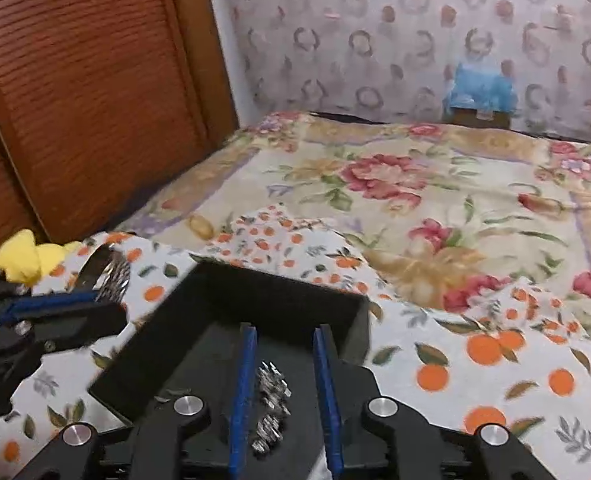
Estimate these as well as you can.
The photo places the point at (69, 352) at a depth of 27.9 cm.
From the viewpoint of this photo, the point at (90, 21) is 79.1 cm away.
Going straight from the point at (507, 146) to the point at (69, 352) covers 125.4 cm.
